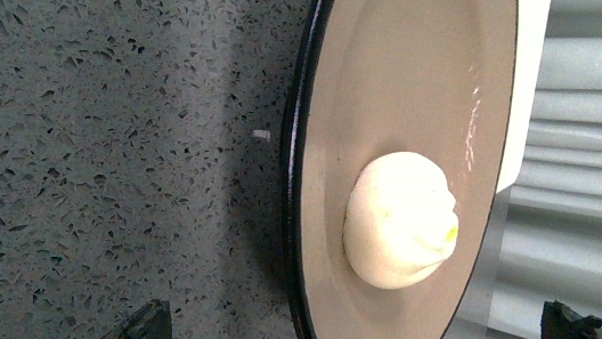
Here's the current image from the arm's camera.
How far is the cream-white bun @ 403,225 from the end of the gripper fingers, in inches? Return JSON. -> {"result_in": 3.1}
